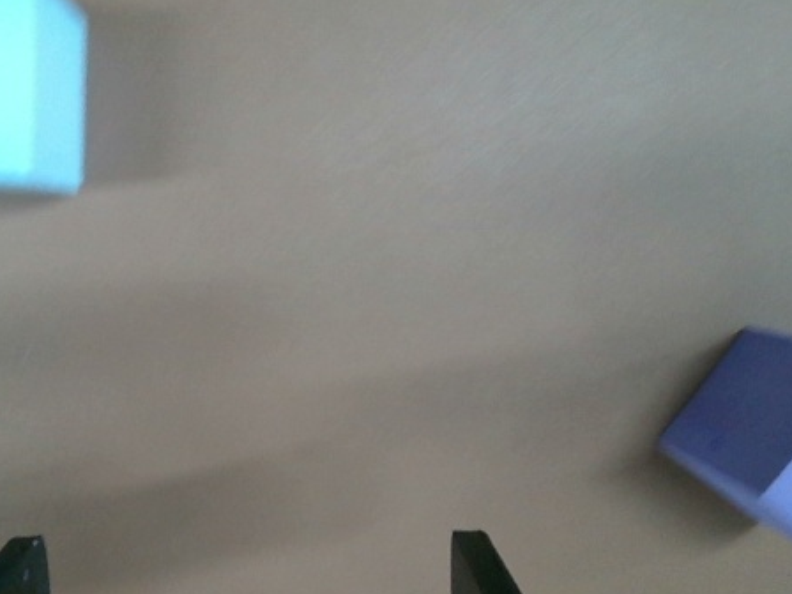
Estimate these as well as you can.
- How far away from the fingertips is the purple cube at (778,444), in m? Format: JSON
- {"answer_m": 0.183}
